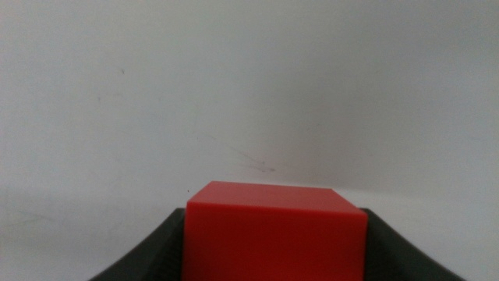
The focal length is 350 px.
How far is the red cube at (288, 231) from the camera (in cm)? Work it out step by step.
Actual size ≈ 5.3 cm
Endpoints: (184, 231), (366, 231)
Size in the image = 366 − 184 = 182 px
Distance = focal length × actual size / size in the image = 350 × 5.3 / 182 = 10.2 cm
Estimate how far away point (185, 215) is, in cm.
10.5
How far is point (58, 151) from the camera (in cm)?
19.0
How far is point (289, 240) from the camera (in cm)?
9.9
